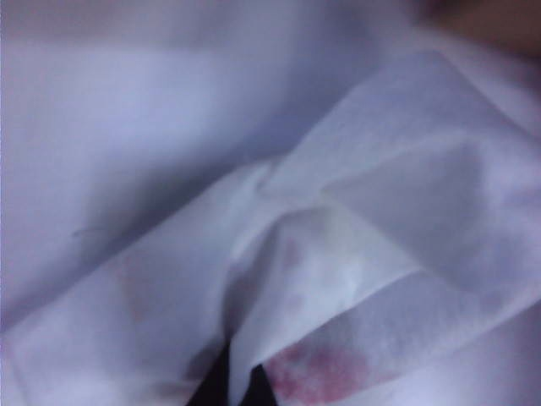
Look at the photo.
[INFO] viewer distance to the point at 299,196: 9.8 cm.
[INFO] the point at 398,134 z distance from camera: 9.6 cm.
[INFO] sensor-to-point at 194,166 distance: 9.6 cm.
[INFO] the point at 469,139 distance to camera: 9.7 cm.
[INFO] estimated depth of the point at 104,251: 9.5 cm.
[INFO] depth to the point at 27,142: 9.1 cm.
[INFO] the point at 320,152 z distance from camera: 9.6 cm.
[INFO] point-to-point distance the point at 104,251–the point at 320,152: 5.9 cm.
